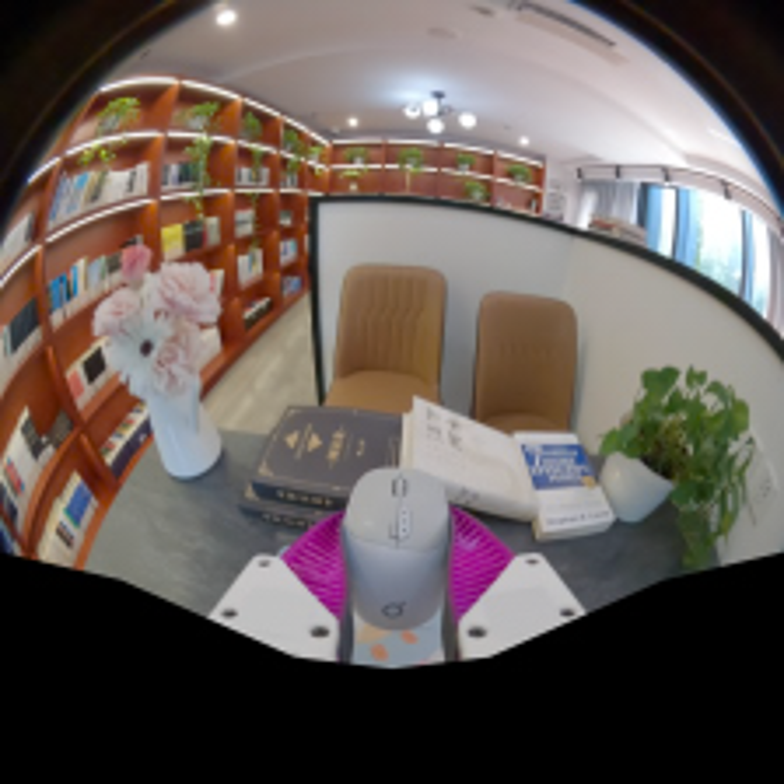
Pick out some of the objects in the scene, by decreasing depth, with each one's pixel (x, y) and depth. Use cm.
1. green potted plant: [470, 187], 343.7 cm
2. green potted plant: [355, 155], 330.6 cm
3. green potted plant: [411, 159], 328.9 cm
4. green potted plant: [463, 162], 323.8 cm
5. green potted plant: [519, 173], 317.4 cm
6. brown leather chair: [390, 334], 120.4 cm
7. brown leather chair: [526, 344], 93.5 cm
8. black hardcover book: [313, 456], 40.4 cm
9. white flower vase: [187, 439], 39.8 cm
10. open white book: [481, 467], 39.4 cm
11. blue and white book: [572, 498], 39.2 cm
12. white flower vase: [631, 488], 34.0 cm
13. pink flower: [176, 362], 29.2 cm
14. pink flower: [183, 288], 25.5 cm

